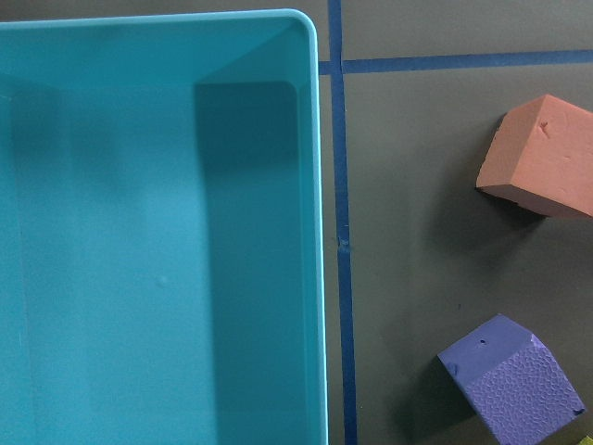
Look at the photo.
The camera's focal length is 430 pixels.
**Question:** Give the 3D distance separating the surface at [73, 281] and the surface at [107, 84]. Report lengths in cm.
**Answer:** That's roughly 15.7 cm.

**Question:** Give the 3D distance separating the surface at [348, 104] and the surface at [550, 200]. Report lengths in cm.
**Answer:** That's roughly 15.8 cm.

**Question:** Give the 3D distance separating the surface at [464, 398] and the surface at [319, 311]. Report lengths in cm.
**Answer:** That's roughly 18.6 cm.

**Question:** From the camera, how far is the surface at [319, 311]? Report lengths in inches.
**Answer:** It's 9.6 in away.

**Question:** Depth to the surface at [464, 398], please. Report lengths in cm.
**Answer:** The camera is 34.8 cm from the surface at [464, 398].

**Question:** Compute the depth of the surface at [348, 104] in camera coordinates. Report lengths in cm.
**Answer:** It's roughly 33.5 cm from the lens.

